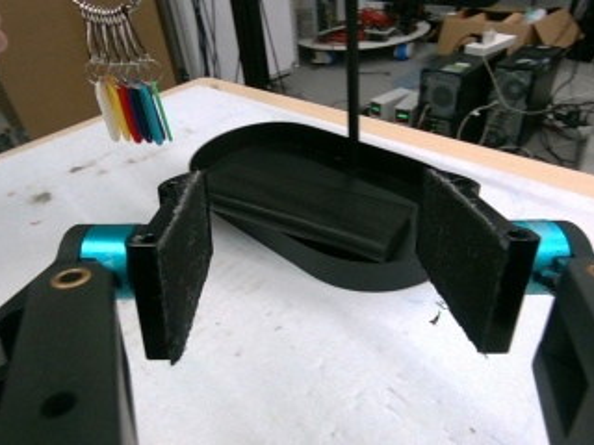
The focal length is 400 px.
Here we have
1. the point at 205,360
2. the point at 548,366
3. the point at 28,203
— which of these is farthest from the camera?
the point at 28,203

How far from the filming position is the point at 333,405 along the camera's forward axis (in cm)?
23.3

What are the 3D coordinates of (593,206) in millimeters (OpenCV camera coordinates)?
(253, -13, 353)

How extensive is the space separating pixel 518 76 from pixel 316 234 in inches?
60.25

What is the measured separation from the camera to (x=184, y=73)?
6.352ft

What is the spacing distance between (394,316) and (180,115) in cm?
48.5

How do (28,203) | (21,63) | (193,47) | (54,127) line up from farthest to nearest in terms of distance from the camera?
1. (193,47)
2. (54,127)
3. (21,63)
4. (28,203)

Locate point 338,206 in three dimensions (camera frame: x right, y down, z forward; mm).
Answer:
(33, -13, 326)

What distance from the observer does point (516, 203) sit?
366 mm

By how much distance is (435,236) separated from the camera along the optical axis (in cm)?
10.5

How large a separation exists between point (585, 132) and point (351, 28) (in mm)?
1726

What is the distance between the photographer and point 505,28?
2064 mm

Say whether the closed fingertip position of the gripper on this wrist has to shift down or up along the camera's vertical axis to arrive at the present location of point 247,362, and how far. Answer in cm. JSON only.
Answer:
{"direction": "down", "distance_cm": 8.5}

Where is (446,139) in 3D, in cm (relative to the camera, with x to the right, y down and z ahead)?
(18.2, -10.1, 50.0)

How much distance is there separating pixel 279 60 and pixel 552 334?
2.41 meters

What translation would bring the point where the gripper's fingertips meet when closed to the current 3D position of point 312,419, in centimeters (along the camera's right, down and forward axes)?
(0.4, 10.5, 11.4)

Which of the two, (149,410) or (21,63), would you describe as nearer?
(149,410)

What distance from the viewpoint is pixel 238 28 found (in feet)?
4.54

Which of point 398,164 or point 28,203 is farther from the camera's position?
point 28,203

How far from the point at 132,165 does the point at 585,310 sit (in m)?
0.51

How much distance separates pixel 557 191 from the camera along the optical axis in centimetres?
37.4

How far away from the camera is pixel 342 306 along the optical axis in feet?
0.95

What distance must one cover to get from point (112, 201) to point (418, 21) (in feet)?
9.83

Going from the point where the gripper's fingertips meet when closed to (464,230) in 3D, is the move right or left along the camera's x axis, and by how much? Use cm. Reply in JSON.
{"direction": "right", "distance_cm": 3.2}

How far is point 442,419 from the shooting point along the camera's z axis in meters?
0.22

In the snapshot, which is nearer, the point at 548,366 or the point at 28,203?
the point at 548,366

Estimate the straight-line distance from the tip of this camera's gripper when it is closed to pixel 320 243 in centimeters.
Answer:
20.0
